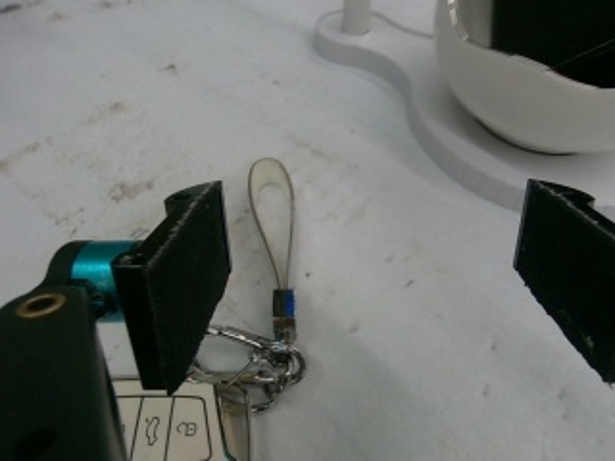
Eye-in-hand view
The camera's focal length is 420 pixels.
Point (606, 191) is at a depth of 193mm.
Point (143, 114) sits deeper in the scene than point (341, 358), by 101mm.
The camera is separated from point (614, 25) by 145mm.
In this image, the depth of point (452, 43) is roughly 186mm.
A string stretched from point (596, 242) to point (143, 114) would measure 247mm.
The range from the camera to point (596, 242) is 79mm.
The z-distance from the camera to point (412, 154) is 227mm.
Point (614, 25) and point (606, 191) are 81mm apart.
